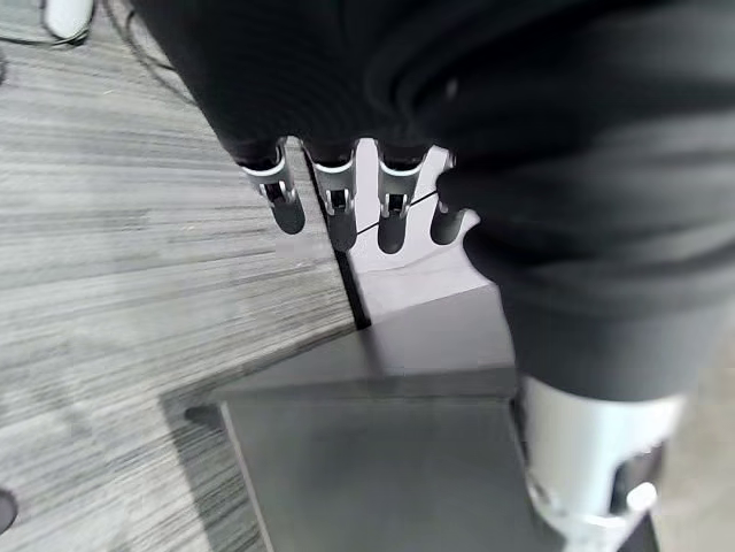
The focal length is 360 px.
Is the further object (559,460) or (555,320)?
(559,460)

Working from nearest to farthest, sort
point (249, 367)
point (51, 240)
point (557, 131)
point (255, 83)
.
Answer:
point (557, 131)
point (255, 83)
point (51, 240)
point (249, 367)

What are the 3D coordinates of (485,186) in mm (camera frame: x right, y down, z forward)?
(19, -20, 63)

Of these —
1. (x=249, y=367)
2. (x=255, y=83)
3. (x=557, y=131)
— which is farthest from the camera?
(x=249, y=367)

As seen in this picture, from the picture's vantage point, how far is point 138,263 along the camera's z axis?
0.590 metres

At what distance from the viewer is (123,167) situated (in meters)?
0.599

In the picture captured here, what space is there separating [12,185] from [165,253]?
20.8 cm

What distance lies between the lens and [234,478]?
0.627 meters

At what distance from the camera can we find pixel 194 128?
0.704 m

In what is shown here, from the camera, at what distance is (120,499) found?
514mm

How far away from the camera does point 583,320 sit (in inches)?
2.34

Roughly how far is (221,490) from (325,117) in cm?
68.7

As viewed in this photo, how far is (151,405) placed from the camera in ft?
1.846

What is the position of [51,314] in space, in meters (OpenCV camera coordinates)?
(-0.451, 0.023, 0.500)

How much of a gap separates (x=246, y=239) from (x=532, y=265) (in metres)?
0.747

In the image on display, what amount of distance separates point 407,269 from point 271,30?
0.757m

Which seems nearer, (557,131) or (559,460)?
(557,131)

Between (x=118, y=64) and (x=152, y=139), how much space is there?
13.4cm

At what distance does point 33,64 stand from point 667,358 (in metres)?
0.822

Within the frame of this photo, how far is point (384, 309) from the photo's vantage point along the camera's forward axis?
851 mm

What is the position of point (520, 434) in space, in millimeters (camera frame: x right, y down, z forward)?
(81, 76, 202)

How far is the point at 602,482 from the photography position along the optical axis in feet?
0.270
